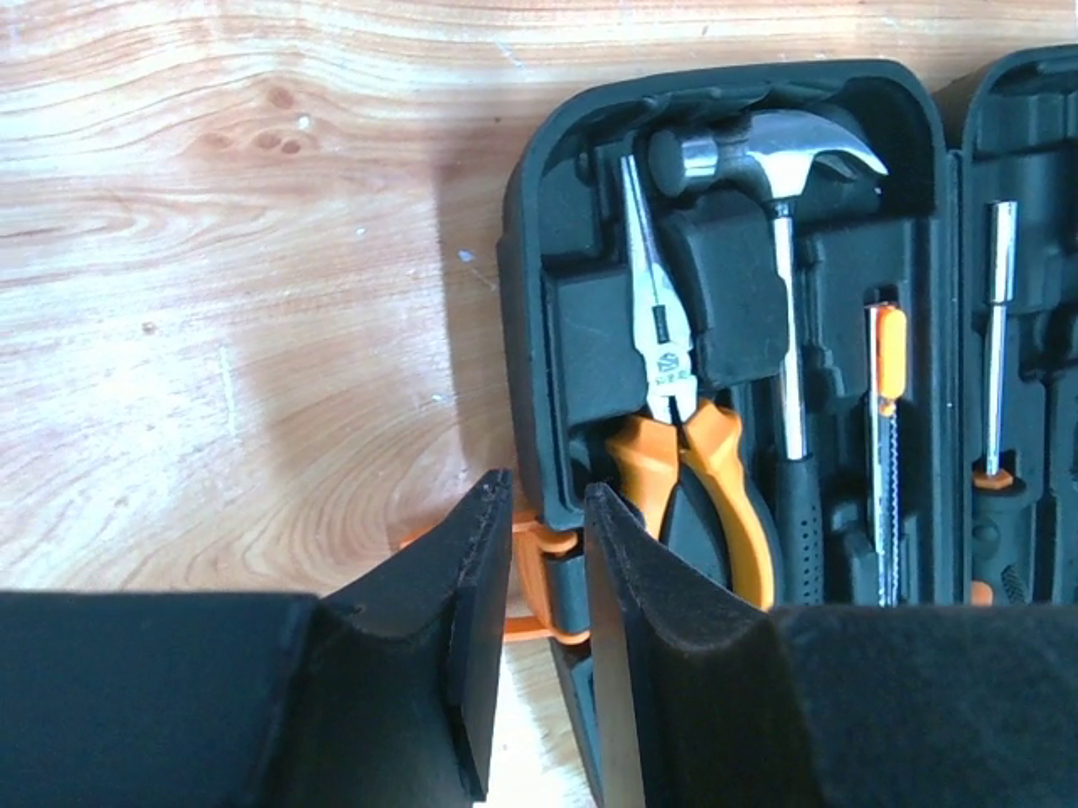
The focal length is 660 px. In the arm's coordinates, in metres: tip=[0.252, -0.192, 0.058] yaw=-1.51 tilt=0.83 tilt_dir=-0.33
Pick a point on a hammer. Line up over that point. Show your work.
Hammer: at (765, 152)
Going straight down, the gripper lands at: (518, 474)
Error right in the image ≈ 0.072 m
Error up in the image ≈ 0.087 m
Image right, in the arm's axes = (cos(yaw), sin(yaw)) = (cos(-1.51), sin(-1.51)) = (0.061, -0.998)
Image up, in the arm's axes = (-sin(yaw), cos(yaw)) = (0.998, 0.061)
Move = error right * image right + error up * image up = 0.072 * (0.061, -0.998) + 0.087 * (0.998, 0.061) = (0.091, -0.067) m
New position = tip + move = (0.252, -0.192) + (0.091, -0.067) = (0.343, -0.259) m
Distance to move = sqrt(0.091^2 + (-0.067)^2) = 0.113 m
Already lined up (within 0.02 m)? 0.113 >= 0.02, so no
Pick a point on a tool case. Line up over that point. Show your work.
Tool case: at (903, 236)
Going straight down, the gripper lands at: (518, 474)
Error right in the image ≈ 0.126 m
Error up in the image ≈ 0.068 m
Image right, in the arm's axes = (cos(yaw), sin(yaw)) = (cos(-1.51), sin(-1.51)) = (0.061, -0.998)
Image up, in the arm's axes = (-sin(yaw), cos(yaw)) = (0.998, 0.061)
Move = error right * image right + error up * image up = 0.126 * (0.061, -0.998) + 0.068 * (0.998, 0.061) = (0.076, -0.122) m
New position = tip + move = (0.252, -0.192) + (0.076, -0.122) = (0.328, -0.314) m
Distance to move = sqrt(0.076^2 + (-0.122)^2) = 0.144 m
Already lined up (within 0.02 m)? 0.144 >= 0.02, so no
